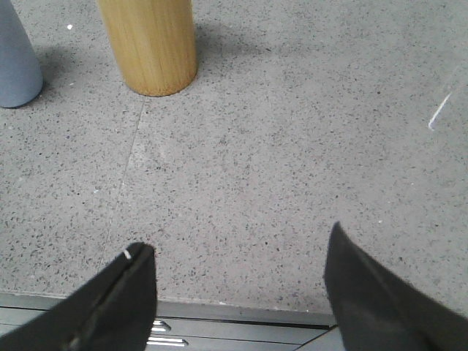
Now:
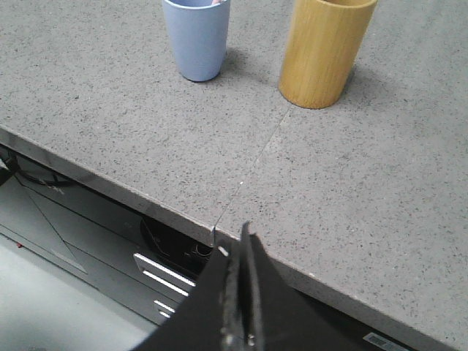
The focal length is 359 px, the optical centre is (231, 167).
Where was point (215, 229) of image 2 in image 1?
hidden
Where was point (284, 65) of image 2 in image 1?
[115, 54]
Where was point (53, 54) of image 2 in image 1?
out of view
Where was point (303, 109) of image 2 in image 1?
[160, 98]
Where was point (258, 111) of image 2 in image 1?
[107, 119]
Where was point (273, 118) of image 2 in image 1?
[128, 122]
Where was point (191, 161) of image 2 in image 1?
[38, 218]
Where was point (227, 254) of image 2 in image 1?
on the gripper
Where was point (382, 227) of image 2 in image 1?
[281, 211]
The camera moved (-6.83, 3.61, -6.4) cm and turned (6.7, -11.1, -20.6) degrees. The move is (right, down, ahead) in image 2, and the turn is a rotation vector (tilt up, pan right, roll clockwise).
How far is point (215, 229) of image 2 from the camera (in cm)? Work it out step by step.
Same point in image 1: hidden, so can't triangulate
Depth ≈ 33.9 cm
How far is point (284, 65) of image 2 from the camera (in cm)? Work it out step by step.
Same point in image 1: (115, 54)
Lens distortion: small
Without the rotation = (115, 54) rotated by (-6.7, 11.1, 20.6) degrees = (226, 82)
Shift in x = 226 - 284 = -58 px
Pixels from centre = 226 - 231 = -5 px
Depth = (focal length × move right - pixels from centre × move ahead) / shift = (359 × (-6.83) - (-5) × (-6.4)) / (-58) = (-2451.97 - 32) / (-58) = -2483.97 / (-58) = 42.8 cm
